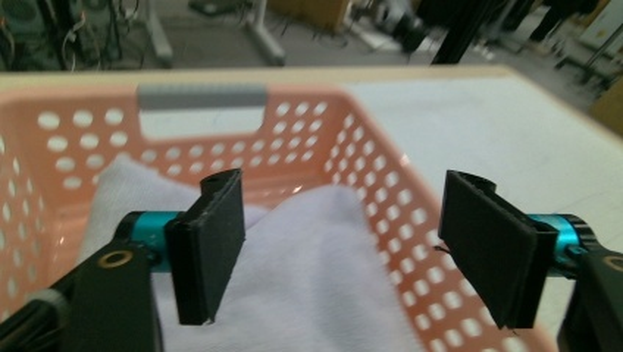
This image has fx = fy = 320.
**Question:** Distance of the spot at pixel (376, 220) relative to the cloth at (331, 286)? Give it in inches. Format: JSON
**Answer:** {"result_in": 2.1}

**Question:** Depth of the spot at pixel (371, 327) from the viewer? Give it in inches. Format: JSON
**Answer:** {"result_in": 7.5}

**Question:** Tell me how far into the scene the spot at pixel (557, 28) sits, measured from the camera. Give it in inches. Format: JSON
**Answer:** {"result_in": 137.7}

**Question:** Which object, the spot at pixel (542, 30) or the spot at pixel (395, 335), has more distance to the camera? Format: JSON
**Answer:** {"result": "spot at pixel (542, 30)"}

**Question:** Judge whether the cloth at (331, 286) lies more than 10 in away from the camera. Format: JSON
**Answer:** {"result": false}

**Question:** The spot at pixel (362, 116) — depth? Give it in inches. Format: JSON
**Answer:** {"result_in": 8.9}

